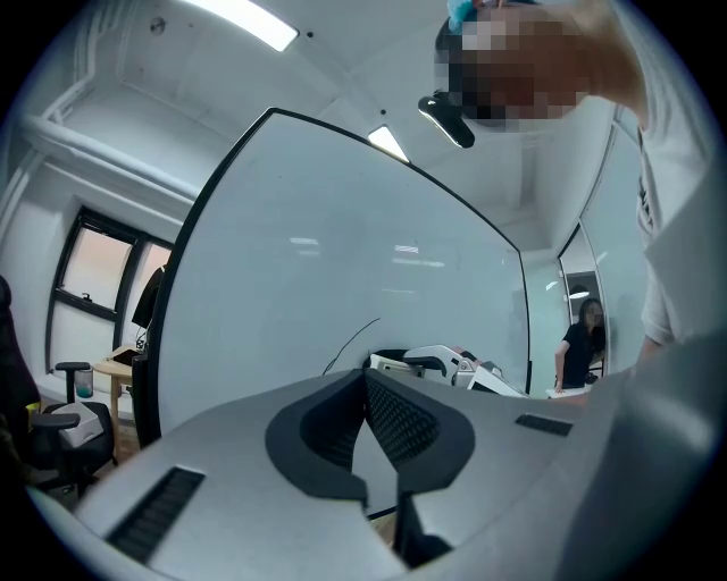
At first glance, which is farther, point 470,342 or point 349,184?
point 470,342

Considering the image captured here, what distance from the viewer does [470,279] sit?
0.44 meters

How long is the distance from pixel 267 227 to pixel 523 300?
3.310 ft

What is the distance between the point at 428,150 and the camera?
1.63m

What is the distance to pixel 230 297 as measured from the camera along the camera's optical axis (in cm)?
19.5

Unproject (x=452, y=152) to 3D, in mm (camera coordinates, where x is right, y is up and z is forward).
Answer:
(1074, 1630, 1591)

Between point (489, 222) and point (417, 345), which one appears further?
point (489, 222)

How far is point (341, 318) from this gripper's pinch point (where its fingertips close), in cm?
15.5

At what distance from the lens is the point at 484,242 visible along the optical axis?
52.6 centimetres

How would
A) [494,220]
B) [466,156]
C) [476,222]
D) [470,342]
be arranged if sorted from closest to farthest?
[470,342] < [476,222] < [466,156] < [494,220]

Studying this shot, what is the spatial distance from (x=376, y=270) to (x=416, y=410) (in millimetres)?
255

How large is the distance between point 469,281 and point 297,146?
0.53m

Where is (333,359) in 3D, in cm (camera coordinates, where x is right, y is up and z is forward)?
(-4.3, -10.5, 24.2)

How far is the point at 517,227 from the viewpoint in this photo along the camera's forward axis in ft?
7.17

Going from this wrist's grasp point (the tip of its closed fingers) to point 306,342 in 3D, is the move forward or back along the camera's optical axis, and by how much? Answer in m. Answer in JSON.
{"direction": "forward", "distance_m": 0.120}

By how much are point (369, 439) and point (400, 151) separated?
1819 mm

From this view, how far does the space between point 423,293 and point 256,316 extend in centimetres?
30.2

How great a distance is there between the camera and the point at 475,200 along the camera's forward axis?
7.153 ft

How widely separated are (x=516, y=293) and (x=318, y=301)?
821 mm

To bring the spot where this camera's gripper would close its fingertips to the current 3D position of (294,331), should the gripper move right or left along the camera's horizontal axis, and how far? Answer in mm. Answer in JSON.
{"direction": "left", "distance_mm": 102}

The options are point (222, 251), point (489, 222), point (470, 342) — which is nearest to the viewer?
point (222, 251)

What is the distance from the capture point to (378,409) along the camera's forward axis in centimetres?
8.7

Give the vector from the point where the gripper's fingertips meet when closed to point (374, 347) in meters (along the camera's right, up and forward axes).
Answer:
(0.011, -0.045, 0.165)

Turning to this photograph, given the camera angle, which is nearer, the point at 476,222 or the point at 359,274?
the point at 359,274

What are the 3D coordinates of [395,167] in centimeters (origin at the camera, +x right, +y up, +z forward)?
(8.7, 32.0, 39.2)

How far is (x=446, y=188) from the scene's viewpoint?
1.594ft

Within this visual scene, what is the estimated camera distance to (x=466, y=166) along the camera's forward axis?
5.622 feet
